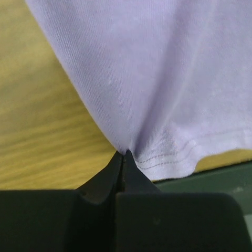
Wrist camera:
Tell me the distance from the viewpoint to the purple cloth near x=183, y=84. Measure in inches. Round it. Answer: 4
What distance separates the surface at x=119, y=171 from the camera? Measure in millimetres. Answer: 102
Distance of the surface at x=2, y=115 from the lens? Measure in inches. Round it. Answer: 5
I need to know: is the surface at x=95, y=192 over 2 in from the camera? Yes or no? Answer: yes
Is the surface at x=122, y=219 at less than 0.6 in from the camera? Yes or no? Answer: no
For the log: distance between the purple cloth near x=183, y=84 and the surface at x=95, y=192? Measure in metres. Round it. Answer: 0.07
